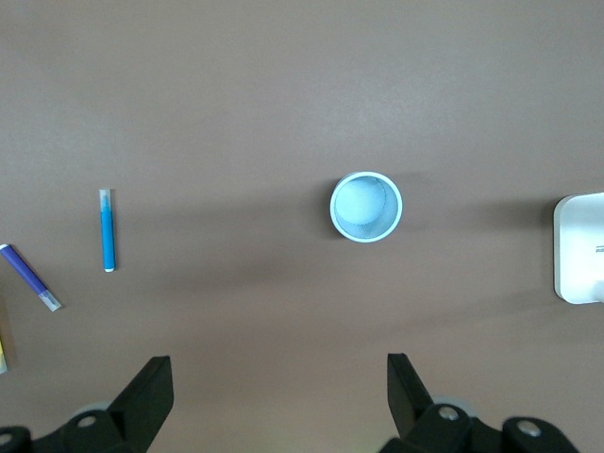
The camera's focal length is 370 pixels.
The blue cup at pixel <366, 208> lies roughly 41 cm from the fingertips.
